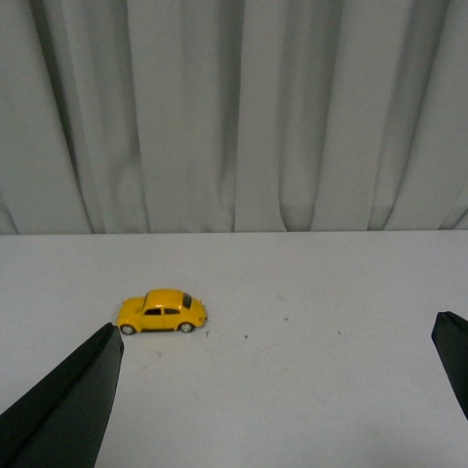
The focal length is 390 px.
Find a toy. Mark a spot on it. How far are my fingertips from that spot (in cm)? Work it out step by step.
Where the fingertips would meet: at (259, 325), depth ~ 10.0 cm
Toy: at (167, 309), depth ~ 43.0 cm
Ahead = object depth - fingertip depth = 43.0 - 10.0 = 33.0 cm
Right of the fingertips ~ -7.7 cm
Down from the fingertips ~ 5.6 cm
Total distance = sqrt(ahead**2 + right**2 + down**2) = sqrt(33.0**2 + (-7.7)**2 + 5.6**2) = 34.3 cm
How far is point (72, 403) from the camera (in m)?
0.08
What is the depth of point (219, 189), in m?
0.61
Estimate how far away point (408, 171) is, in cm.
59.5
